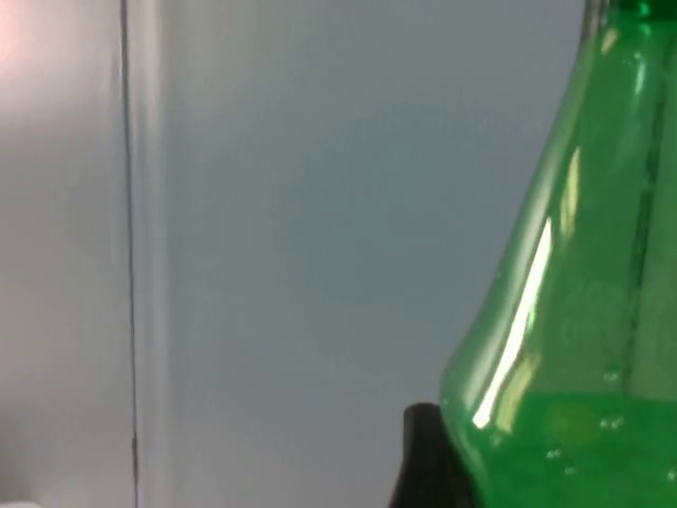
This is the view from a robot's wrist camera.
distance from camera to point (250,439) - 47.4 centimeters
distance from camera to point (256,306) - 45.7 centimeters
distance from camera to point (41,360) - 63.4 centimeters
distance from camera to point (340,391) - 41.7 centimeters
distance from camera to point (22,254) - 62.2 centimeters
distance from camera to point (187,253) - 49.6 centimeters
